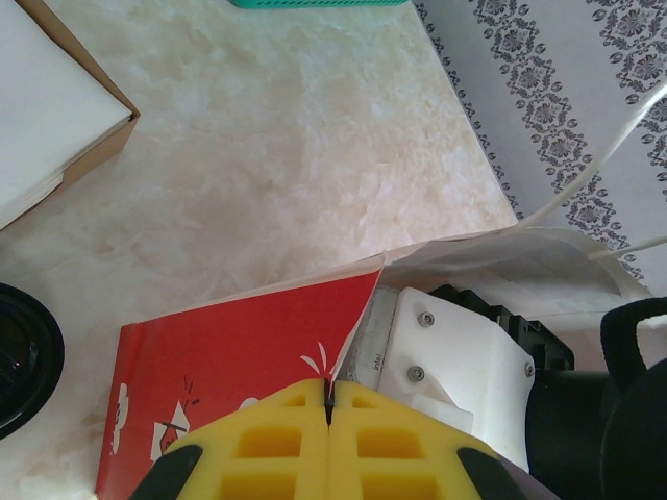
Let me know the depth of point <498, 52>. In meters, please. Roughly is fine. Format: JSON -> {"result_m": 0.63}
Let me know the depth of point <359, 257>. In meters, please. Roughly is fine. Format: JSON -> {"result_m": 0.44}
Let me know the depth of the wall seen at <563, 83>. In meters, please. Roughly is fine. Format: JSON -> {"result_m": 0.59}
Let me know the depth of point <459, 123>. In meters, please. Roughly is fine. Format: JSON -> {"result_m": 0.61}
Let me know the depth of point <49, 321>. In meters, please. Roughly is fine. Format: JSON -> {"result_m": 0.24}
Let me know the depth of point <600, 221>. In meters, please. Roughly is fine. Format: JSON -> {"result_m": 0.65}
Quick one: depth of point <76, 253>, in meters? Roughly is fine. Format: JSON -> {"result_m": 0.28}
